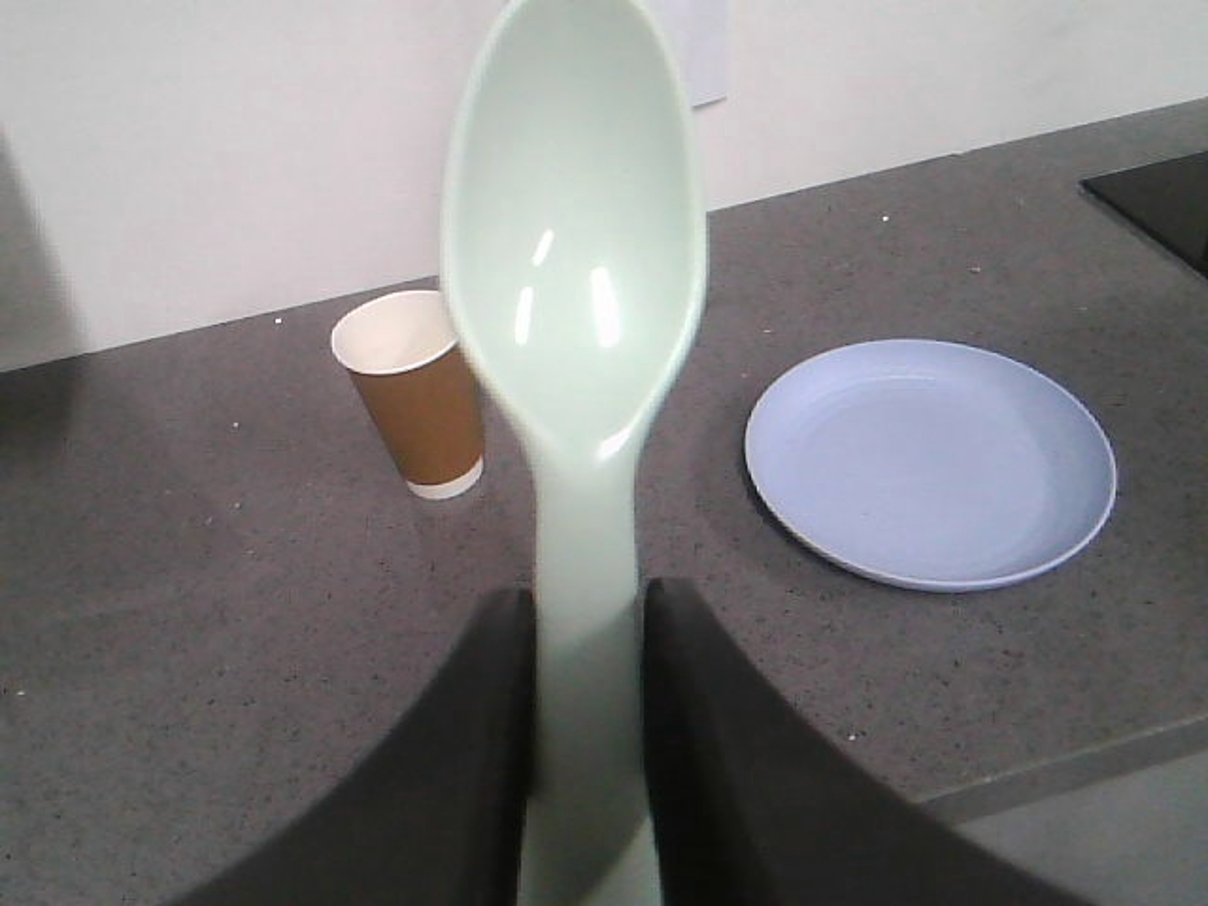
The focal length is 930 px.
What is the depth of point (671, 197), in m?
0.152
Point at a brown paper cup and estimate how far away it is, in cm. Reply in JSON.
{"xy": [397, 344], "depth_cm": 63.0}
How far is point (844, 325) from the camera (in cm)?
74.9
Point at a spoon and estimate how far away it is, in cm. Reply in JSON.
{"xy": [572, 227], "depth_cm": 15.2}
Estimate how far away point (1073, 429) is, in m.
0.601
